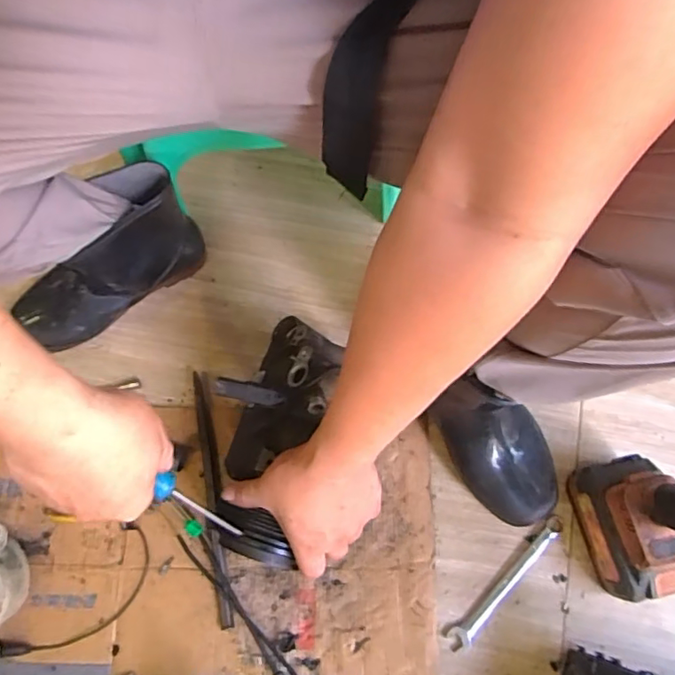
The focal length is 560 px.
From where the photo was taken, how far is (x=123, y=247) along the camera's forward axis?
0.572 m

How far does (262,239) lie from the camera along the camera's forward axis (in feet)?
2.393

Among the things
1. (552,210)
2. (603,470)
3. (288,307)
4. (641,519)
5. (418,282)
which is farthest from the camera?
(288,307)

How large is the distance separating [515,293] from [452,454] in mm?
354

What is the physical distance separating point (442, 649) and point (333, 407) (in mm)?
337

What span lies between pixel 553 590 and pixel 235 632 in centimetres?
33.3

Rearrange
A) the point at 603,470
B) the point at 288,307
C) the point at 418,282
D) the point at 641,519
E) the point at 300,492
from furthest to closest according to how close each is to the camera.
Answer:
the point at 288,307 > the point at 603,470 > the point at 641,519 > the point at 300,492 > the point at 418,282

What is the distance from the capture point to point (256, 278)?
71.0 centimetres

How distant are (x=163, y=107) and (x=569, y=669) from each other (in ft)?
1.951

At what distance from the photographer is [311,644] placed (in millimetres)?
560

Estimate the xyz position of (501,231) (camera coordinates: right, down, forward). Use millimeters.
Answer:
(76, -49, 262)

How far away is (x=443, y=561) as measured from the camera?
1.933 ft

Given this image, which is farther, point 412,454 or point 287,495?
point 412,454

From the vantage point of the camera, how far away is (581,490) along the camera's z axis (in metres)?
0.576

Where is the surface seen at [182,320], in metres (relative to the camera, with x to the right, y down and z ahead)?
(-0.190, -0.020, 0.681)

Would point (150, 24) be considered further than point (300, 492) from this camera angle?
No

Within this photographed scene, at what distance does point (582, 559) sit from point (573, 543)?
0.017 meters

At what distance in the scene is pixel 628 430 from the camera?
0.637 metres

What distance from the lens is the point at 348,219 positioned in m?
0.739

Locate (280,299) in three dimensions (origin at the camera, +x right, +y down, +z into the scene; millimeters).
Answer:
(-72, -47, 702)

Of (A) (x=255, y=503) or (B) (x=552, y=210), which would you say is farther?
(A) (x=255, y=503)

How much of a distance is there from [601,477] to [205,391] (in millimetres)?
430

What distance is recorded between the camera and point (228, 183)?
0.745m
